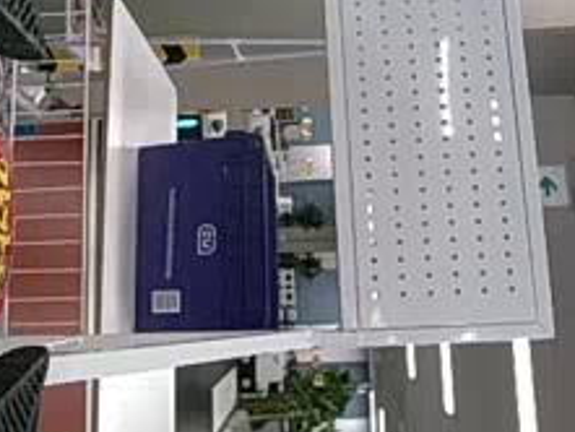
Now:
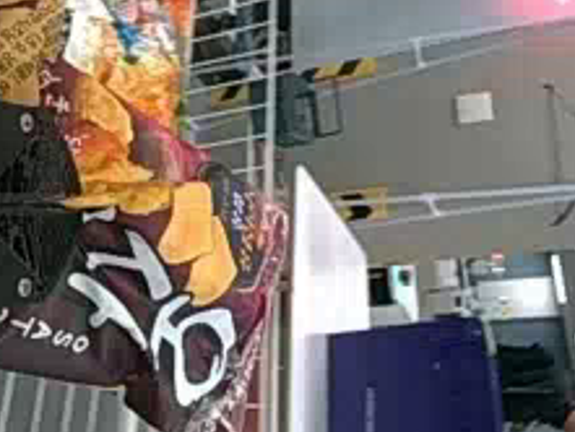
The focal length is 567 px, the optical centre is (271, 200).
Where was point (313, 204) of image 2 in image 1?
[130, 39]
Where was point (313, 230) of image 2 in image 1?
[128, 63]
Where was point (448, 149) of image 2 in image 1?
[257, 3]
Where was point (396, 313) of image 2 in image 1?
hidden
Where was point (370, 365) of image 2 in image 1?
[171, 170]
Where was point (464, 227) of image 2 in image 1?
[263, 73]
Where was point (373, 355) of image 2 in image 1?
[174, 162]
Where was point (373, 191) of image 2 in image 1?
[187, 37]
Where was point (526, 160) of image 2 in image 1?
[321, 19]
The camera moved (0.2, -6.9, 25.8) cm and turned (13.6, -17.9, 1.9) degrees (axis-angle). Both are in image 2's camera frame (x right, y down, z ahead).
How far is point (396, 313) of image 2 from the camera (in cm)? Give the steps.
In image 1: hidden, so can't triangulate
Depth ~ 336.6 cm
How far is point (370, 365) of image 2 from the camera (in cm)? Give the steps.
In image 1: (171, 170)
Lens distortion: small
With the camera's turn undone = (171, 170) rotated by (-13.6, 17.9, -1.9) degrees = (352, 307)
Shift in y = 307 - 365 = -58 px
Pixels from centre = 307 - 200 = 107 px
Depth = (focal length * move down - pixels from centre * move ahead) / shift = (567 * (-6.9) - 107 * 25.8) / (-58) = (-3912.3 - 2760.6) / (-58) = -6672.9 / (-58) = 115.0 cm
